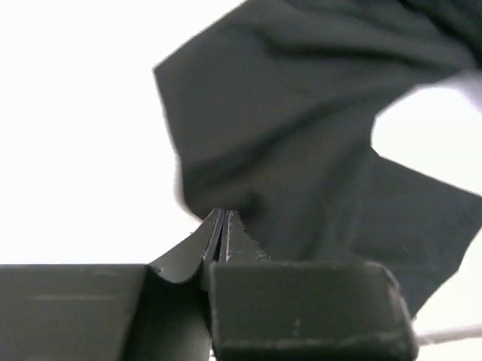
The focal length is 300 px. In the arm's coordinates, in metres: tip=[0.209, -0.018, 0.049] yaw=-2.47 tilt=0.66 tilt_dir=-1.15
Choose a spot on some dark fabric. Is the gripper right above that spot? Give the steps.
Dark fabric: pixel (275, 94)
Spot straight below the gripper: (215, 195)
Offset right in the picture ≈ 0.037 m
Offset up in the picture ≈ 0.061 m
Picture right, in the arm's axes = (cos(yaw), sin(yaw)) = (cos(-2.47), sin(-2.47)) = (-0.783, -0.622)
Picture up, in the arm's axes = (-sin(yaw), cos(yaw)) = (0.622, -0.783)
Move = offset right × picture right + offset up × picture up = 0.037 × (-0.783, -0.622) + 0.061 × (0.622, -0.783) = (0.009, -0.071) m
Goal = tip + move = (0.209, -0.018) + (0.009, -0.071) = (0.218, -0.089) m
Distance to move = √(0.009² + (-0.071)²) = 0.072 m
Lined up (within 0.02 m)? 0.072 ≥ 0.02, so no
